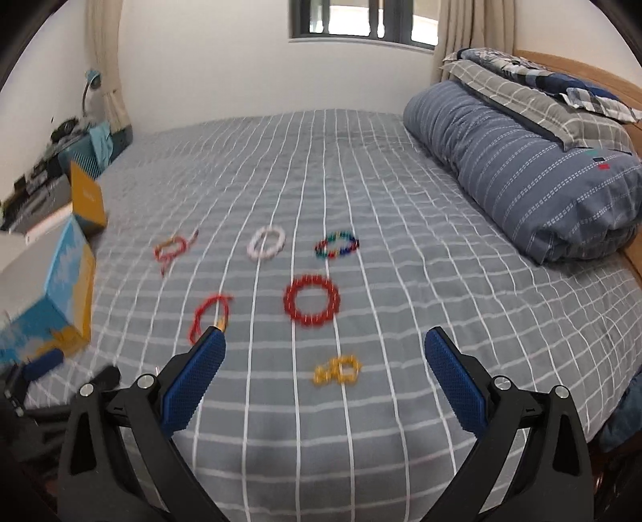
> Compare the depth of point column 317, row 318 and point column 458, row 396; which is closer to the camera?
Point column 458, row 396.
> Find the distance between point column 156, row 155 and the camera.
About 889mm.
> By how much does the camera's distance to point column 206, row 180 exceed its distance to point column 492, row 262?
About 316mm.
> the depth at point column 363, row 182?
About 584mm.
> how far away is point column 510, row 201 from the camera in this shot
About 357mm.
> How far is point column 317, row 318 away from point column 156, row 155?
About 1153mm.
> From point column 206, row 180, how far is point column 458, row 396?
About 763mm.
